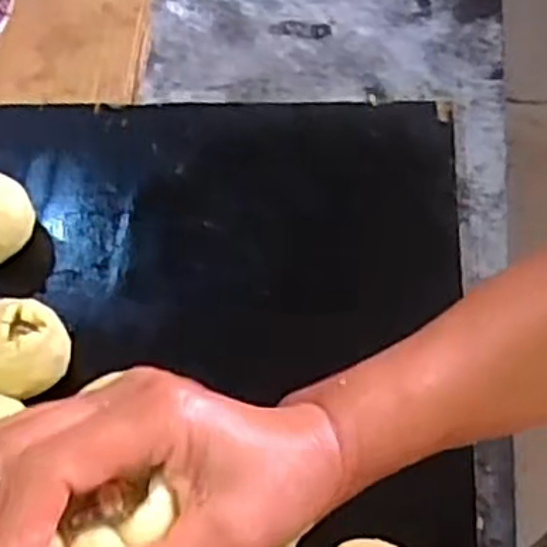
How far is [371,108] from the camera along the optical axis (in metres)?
0.840

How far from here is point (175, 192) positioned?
0.805 m

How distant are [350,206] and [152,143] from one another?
19.7 centimetres

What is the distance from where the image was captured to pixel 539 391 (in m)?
0.357

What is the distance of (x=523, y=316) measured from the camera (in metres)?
0.357

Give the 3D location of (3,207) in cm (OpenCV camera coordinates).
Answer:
(-22.2, -5.3, 73.9)

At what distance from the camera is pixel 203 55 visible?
90.9 cm

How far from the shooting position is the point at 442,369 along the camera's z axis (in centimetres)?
34.4

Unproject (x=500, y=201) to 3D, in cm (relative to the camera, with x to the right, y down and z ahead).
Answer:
(21.1, -6.7, 78.8)

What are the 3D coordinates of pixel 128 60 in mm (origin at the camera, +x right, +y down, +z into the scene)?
(-145, -214, 899)

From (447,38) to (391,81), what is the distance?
0.282ft

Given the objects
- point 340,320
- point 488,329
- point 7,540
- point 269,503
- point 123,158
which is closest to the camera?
point 7,540

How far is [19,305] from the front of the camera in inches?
27.03

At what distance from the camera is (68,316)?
2.408 feet

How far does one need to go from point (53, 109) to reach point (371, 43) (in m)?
0.326

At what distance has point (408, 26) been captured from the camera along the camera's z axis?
0.910m

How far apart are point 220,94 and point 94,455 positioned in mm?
655

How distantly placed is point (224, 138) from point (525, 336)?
523 mm

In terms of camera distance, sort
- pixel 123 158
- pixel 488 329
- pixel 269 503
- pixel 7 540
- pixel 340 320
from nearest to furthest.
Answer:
pixel 7 540
pixel 269 503
pixel 488 329
pixel 340 320
pixel 123 158

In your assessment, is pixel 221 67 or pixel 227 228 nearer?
pixel 227 228

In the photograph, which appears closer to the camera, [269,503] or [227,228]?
[269,503]

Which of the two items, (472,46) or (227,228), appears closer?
(227,228)

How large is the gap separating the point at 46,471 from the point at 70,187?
58.0 centimetres
